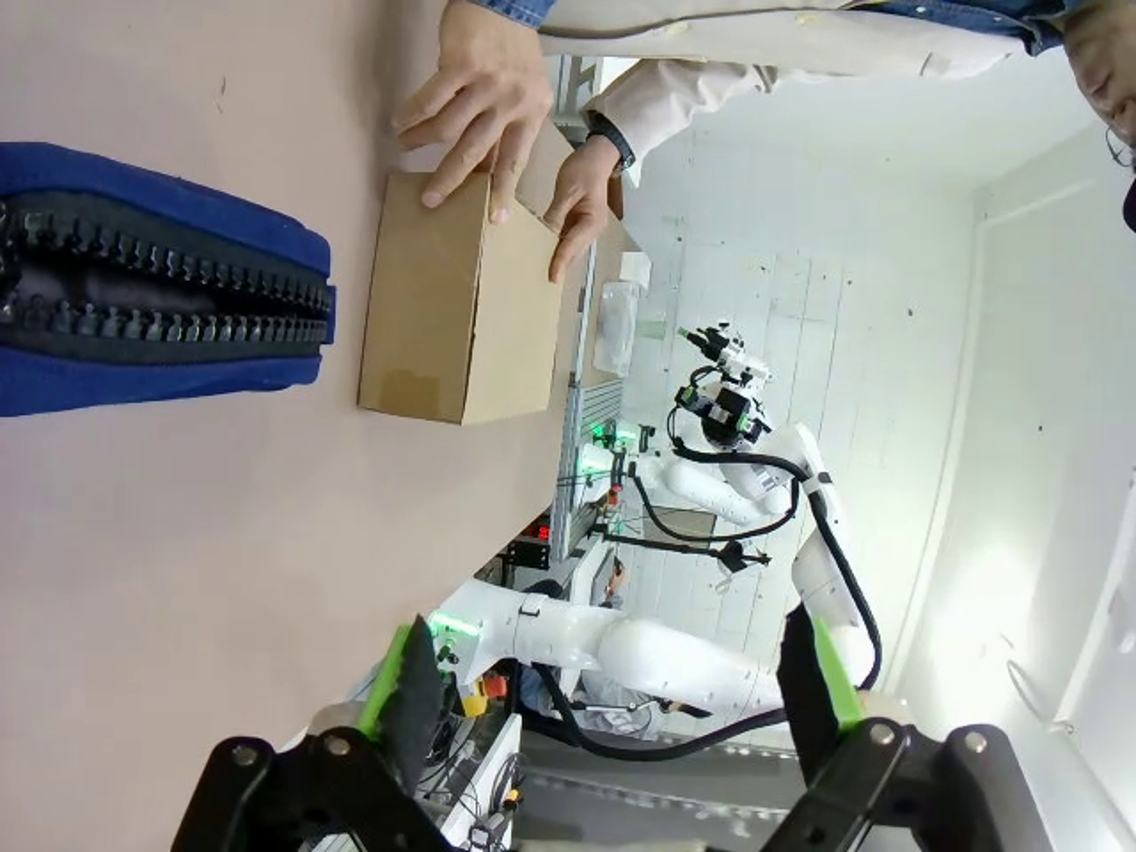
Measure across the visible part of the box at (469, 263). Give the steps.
Actual size ≈ 17.7 cm
Edges: (451, 423), (480, 172)
Size in the image = √((480 − 451)² + (423 − 172)²) = 253 px
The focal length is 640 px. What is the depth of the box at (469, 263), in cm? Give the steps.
Depth = focal length × actual size ÷ size in the image = 640 × 17.7 ÷ 253 = 44.8 cm
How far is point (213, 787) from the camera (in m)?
0.077
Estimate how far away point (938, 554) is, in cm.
324.8
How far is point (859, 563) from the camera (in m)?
3.444
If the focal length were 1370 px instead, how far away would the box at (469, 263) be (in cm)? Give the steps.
Depth = focal length × actual size ÷ size in the image = 1370 × 17.7 ÷ 253 = 95.8 cm
